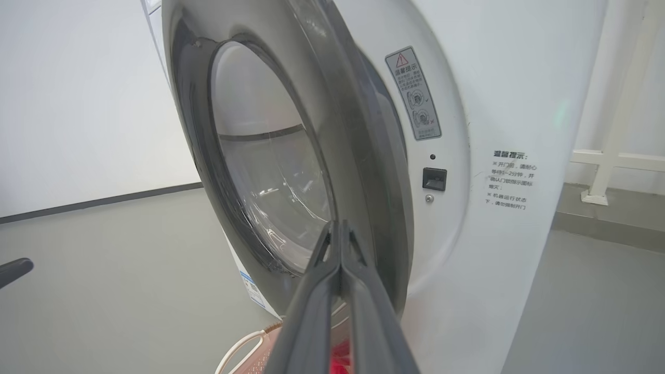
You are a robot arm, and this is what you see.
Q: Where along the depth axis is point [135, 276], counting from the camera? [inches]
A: 32.9
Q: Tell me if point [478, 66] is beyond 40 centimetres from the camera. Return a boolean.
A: false
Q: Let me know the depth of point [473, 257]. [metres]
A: 0.230
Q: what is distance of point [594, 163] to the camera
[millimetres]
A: 732
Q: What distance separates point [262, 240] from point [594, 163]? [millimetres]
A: 976
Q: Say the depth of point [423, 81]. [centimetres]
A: 21.4
